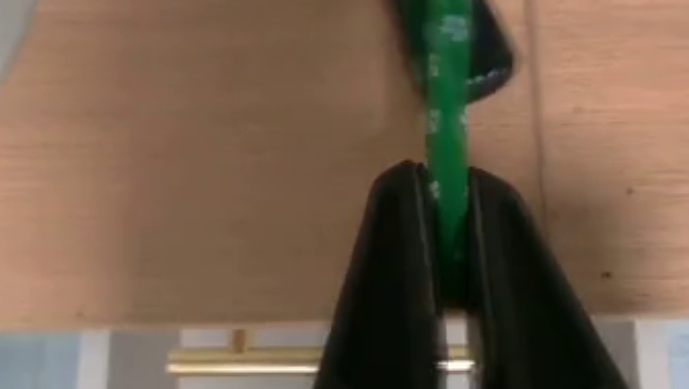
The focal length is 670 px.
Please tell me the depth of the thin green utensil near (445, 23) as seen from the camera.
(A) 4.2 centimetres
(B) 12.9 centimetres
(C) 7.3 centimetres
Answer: B
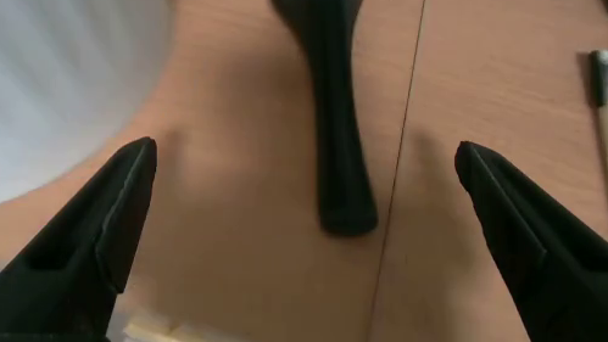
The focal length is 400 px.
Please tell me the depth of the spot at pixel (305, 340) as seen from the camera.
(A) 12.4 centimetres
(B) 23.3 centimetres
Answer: A
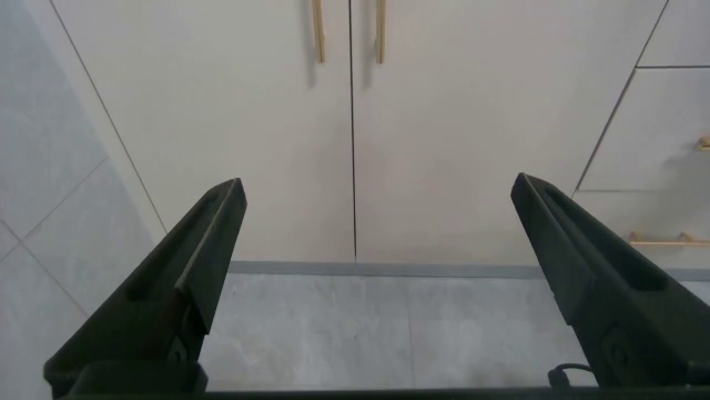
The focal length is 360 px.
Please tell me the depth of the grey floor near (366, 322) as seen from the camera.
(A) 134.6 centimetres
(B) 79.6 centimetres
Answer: B
